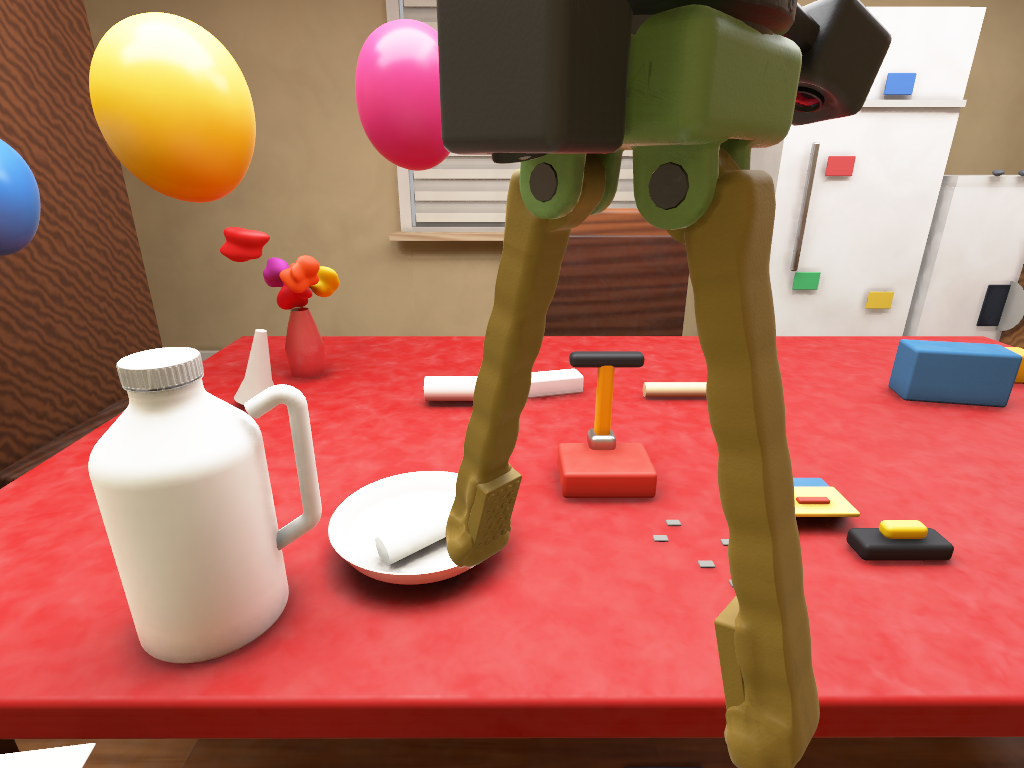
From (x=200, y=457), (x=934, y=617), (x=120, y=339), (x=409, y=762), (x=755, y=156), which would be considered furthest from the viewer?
(x=755, y=156)

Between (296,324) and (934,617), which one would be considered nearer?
(934,617)

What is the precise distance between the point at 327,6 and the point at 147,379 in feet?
11.55

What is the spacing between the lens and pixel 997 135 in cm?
351.0

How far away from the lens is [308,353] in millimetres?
1484

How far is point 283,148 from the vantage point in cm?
352.5

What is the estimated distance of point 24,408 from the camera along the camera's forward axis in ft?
5.48

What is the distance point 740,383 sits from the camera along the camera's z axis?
12.2 cm

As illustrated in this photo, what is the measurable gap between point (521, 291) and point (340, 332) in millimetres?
3986

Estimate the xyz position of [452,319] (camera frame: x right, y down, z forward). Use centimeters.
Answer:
(-41.1, -44.6, 391.7)

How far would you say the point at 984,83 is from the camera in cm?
340.7

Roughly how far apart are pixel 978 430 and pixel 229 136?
1723 mm

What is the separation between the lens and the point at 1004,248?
2.84 meters

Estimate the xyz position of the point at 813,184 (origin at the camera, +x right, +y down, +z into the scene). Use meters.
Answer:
(1.467, -0.971, 2.759)

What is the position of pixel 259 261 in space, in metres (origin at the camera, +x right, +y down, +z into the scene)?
(-1.680, -0.815, 3.772)

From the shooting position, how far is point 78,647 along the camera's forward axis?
667mm

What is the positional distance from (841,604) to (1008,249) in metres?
3.10

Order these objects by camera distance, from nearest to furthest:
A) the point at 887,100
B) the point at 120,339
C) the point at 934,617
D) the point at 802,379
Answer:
the point at 934,617 < the point at 802,379 < the point at 120,339 < the point at 887,100

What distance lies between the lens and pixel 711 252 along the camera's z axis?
0.12m

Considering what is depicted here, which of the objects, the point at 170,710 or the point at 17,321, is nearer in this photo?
the point at 170,710

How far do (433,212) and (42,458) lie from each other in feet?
8.31

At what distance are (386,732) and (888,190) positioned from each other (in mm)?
3209

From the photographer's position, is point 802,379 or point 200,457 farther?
point 802,379
